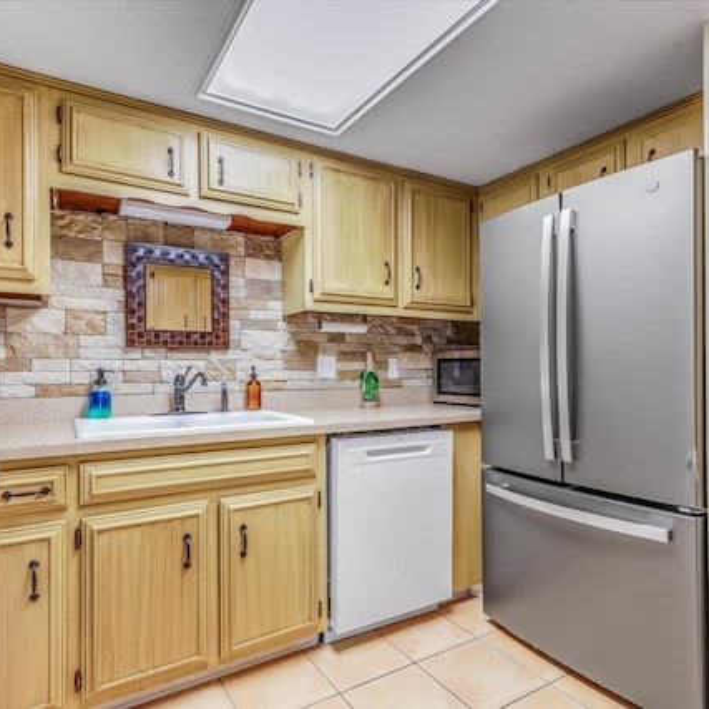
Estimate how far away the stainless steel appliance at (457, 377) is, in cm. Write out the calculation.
Opposite edges: (456, 351), (456, 404)
Real size: about 28.9 cm
Size in the image = 404 - 351 = 53 px
Focal length: about 510 px
Distance from the camera = focal length * real size / size in the image = 510 * 28.9 / 53 = 278.1 cm
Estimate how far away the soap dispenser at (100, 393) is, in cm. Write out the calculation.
Opposite edges: (99, 368), (99, 418)
Real size: about 20.3 cm
Size in the image = 418 - 368 = 50 px
Distance from the camera = focal length * real size / size in the image = 510 * 20.3 / 50 = 207.1 cm
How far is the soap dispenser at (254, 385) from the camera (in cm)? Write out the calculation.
Opposite edges: (253, 366), (253, 410)
Real size: about 20.9 cm
Size in the image = 410 - 366 = 44 px
Distance from the camera = focal length * real size / size in the image = 510 * 20.9 / 44 = 242.2 cm
